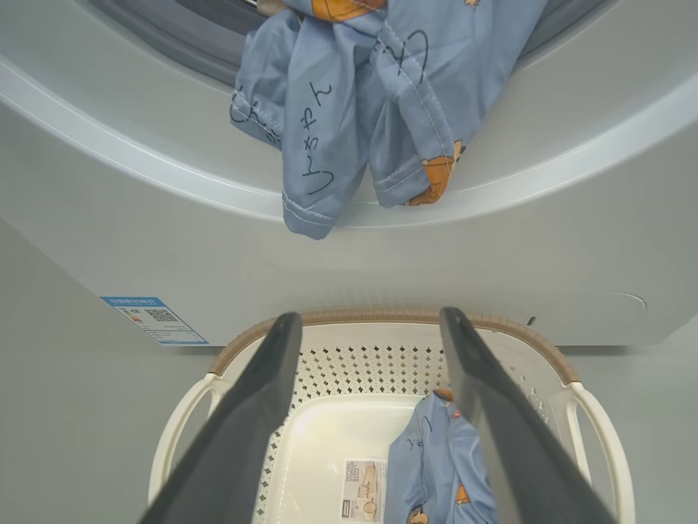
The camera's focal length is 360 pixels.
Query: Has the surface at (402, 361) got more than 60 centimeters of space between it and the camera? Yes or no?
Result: no
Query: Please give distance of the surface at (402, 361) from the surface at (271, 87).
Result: ~26.0 centimeters
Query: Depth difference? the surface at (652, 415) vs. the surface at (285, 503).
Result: ~6.5 centimeters
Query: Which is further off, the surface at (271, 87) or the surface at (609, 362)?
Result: the surface at (609, 362)
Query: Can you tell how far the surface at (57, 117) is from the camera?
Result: ~23.3 centimeters
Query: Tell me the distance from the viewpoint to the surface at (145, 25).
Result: ~19.9 centimeters
